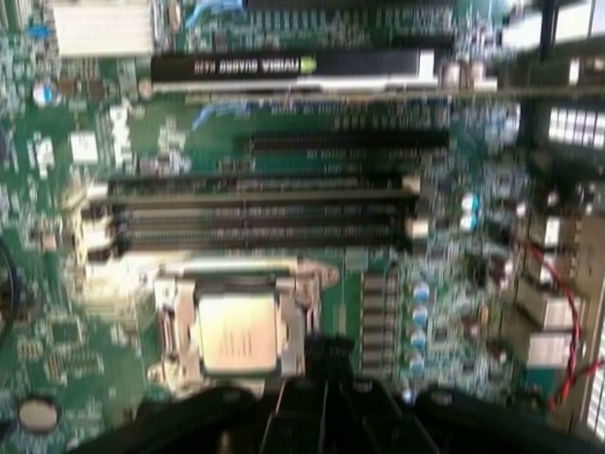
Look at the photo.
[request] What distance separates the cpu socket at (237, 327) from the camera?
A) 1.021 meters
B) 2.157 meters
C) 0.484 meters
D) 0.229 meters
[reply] D
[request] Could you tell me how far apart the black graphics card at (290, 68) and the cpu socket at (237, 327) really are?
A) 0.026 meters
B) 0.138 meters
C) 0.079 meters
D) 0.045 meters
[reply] B
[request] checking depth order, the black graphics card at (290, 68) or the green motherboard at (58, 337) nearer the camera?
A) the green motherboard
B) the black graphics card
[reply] B
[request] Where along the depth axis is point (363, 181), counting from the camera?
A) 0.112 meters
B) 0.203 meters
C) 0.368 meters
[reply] B
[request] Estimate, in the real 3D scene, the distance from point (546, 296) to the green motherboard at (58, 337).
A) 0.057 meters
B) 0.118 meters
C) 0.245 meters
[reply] C
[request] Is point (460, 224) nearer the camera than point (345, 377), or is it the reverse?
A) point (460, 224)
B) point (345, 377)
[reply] B
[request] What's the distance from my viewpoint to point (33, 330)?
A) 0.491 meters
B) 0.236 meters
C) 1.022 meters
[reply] B
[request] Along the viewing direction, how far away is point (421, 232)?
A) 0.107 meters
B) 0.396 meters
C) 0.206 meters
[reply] C
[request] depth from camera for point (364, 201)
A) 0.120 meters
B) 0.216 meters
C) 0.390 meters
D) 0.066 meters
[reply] B
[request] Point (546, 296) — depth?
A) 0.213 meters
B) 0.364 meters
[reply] A
